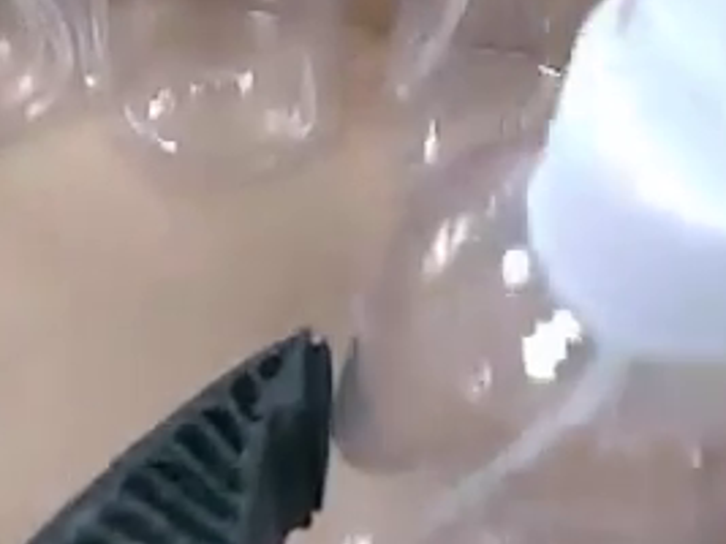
Checking: how far is the spot at pixel (x=80, y=431) from my camera right now?
18.3 cm.
Find the depth of the box near (x=74, y=292).
19.3 cm.
Measure how far the box near (x=74, y=292) and the spot at pixel (x=180, y=183) are from each other.
2.4 cm.
Is distance camera to the spot at pixel (x=180, y=183) smaller than 9 cm?
No.
Say how far the spot at pixel (x=403, y=80) is from the spot at pixel (x=194, y=172).
3.8 cm.
What is the depth value of the spot at pixel (x=403, y=80)?
21.0 cm.
